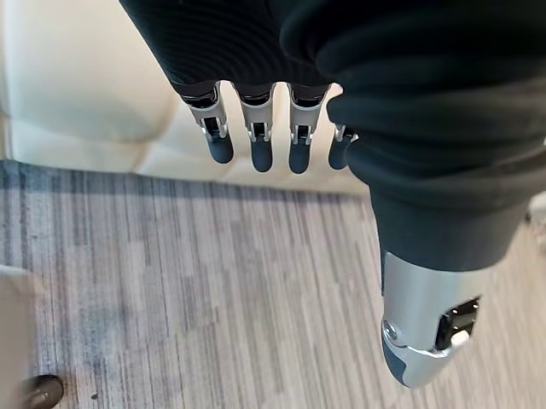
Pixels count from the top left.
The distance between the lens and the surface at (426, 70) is 43 mm.
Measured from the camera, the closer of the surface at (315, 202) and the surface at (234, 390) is the surface at (234, 390).
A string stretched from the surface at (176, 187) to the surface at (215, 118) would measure 602 mm.
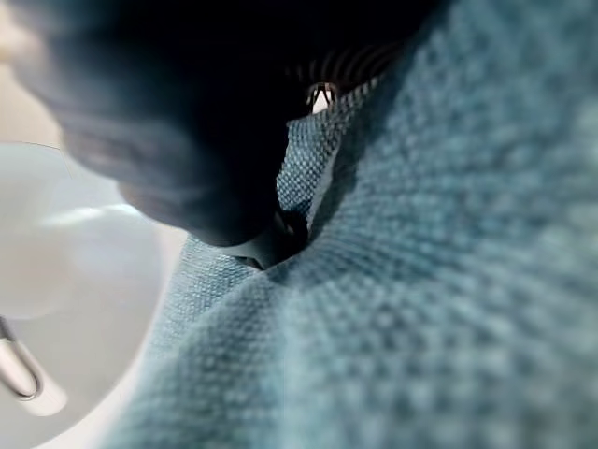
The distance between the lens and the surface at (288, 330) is 64 mm.
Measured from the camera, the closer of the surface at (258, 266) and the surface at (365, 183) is the surface at (365, 183).
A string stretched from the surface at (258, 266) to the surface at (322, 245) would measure 25 mm.
